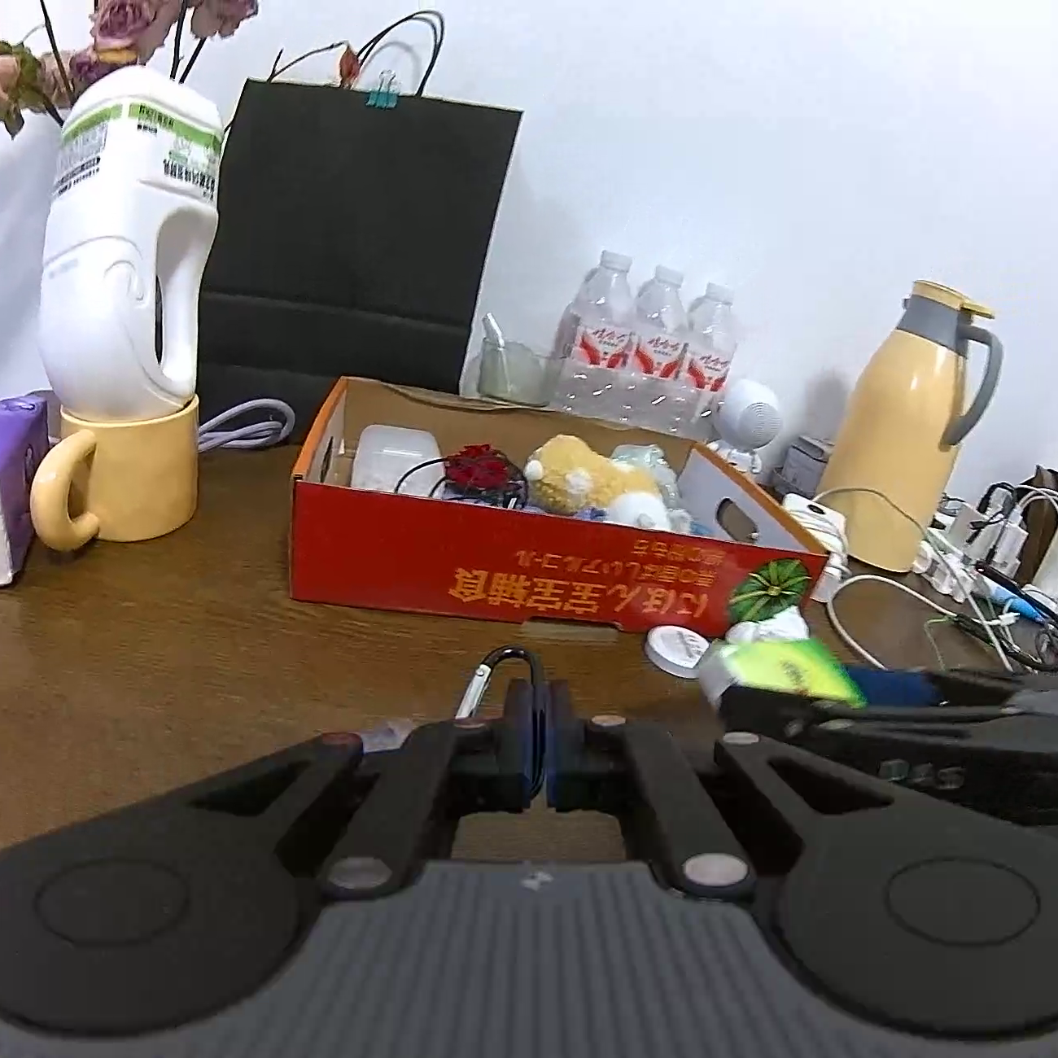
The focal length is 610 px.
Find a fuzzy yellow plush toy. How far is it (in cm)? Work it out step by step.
Location: (567, 475)
Endpoints: (524, 468), (658, 489)
Size in the image = √((658 - 524)² + (489 - 468)²) = 136 px
Real size ≈ 10.0 cm
Depth = focal length · real size / size in the image = 610 · 10.0 / 136 = 44.9 cm
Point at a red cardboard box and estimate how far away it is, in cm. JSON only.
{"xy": [360, 548], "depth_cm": 29.6}
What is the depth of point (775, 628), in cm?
35.6
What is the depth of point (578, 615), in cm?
34.4
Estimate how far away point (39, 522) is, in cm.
23.7
